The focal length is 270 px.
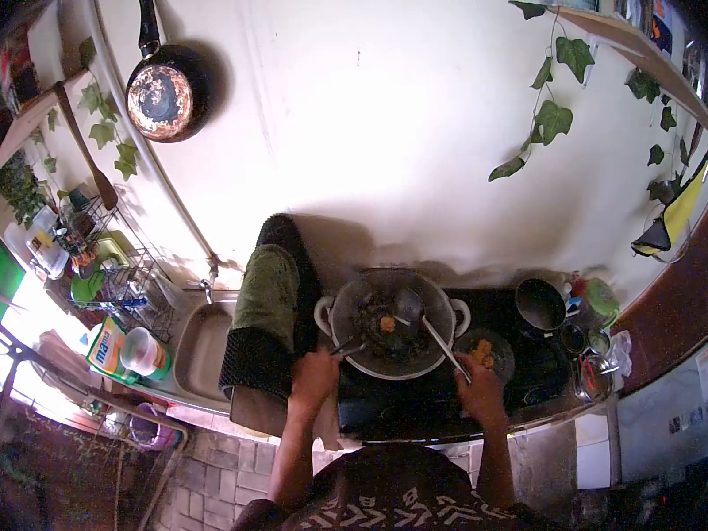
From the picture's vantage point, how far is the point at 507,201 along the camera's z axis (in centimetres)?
60.8

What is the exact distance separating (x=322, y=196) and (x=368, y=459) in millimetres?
709

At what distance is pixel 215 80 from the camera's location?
0.361 metres

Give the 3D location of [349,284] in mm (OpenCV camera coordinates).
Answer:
(-13, 51, 741)

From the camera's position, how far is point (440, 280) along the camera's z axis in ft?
2.516

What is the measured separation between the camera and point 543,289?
730mm

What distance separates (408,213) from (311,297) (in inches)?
12.33

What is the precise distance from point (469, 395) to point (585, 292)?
2.272 feet

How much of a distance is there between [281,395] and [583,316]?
97.7 centimetres

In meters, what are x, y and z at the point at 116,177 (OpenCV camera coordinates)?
(-0.644, -0.248, 0.501)

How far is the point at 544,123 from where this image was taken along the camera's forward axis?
0.309 m

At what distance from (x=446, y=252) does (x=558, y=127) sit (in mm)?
465

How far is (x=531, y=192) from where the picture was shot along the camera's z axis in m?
0.589

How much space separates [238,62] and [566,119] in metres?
0.540

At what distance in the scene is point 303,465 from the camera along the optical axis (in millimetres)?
369

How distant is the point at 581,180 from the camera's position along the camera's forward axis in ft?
1.818

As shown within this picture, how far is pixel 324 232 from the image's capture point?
0.671 meters

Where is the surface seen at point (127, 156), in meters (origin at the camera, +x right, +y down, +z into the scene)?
(-0.546, -0.272, 0.448)
